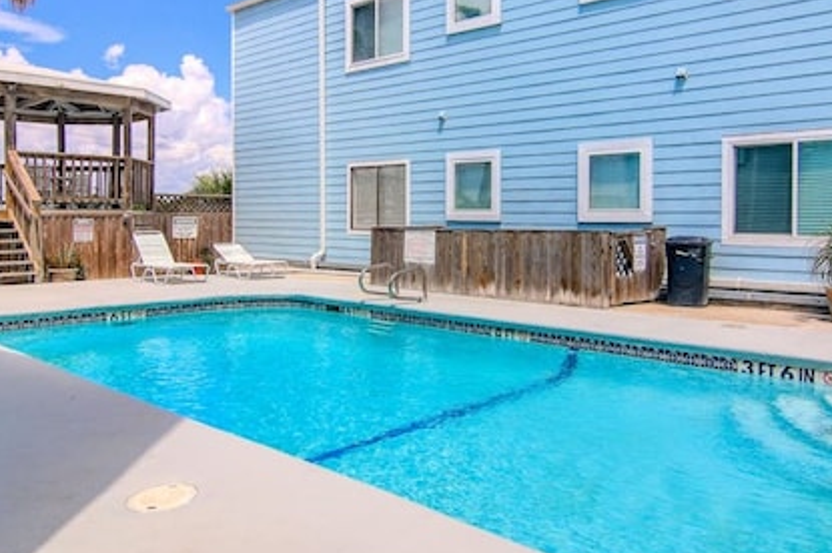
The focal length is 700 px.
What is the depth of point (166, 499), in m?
2.996
